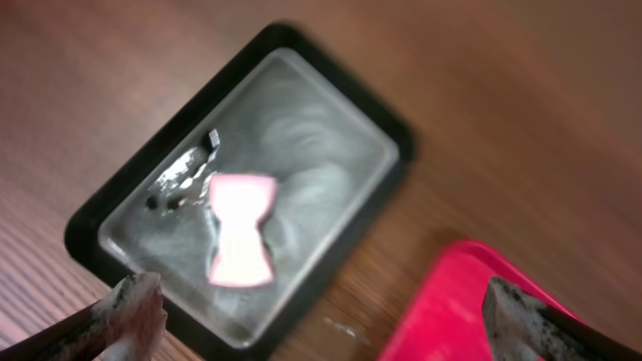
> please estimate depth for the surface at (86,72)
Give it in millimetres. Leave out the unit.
291
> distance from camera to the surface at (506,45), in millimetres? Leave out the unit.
405
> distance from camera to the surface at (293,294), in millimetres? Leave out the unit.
306
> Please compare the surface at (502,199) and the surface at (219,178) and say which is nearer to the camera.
surface at (219,178)
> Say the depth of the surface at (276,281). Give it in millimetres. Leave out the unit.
303
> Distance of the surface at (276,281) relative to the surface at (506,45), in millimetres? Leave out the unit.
393
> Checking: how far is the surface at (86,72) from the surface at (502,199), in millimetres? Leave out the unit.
445
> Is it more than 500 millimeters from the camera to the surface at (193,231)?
nope
